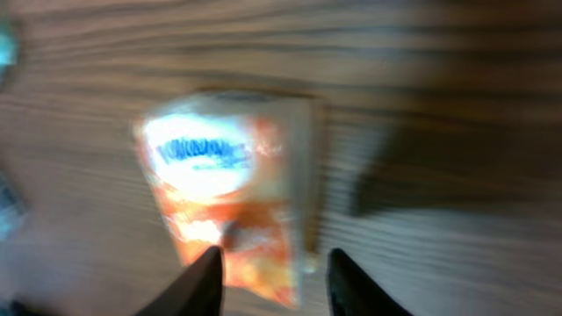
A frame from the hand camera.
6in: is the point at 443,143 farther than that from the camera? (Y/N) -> N
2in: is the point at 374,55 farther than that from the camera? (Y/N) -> Y
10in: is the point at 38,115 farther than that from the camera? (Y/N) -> N
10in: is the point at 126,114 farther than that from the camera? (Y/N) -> N
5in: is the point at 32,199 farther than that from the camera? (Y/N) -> Y
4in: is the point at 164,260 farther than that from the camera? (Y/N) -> Y
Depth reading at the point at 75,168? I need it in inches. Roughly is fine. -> about 7in
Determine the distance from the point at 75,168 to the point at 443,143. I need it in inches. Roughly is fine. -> about 8in
